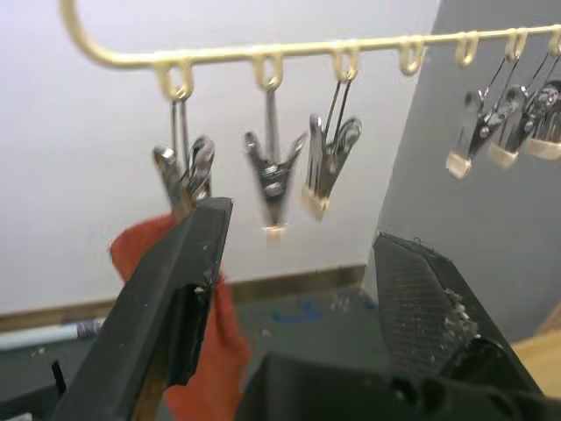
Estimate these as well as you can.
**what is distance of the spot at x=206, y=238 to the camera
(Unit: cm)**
8 centimetres

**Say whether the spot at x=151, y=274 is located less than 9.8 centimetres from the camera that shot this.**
Yes

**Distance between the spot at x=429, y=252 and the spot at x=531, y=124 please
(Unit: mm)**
204 millimetres

